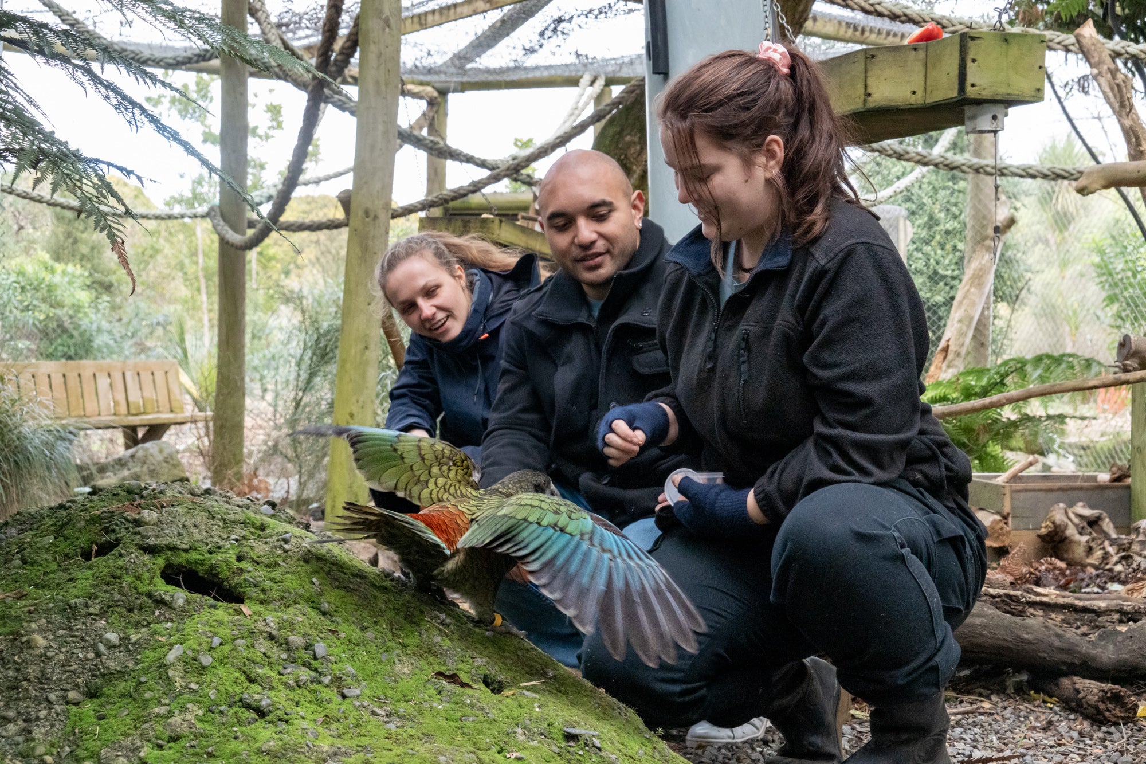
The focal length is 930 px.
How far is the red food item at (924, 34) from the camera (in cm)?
283.6
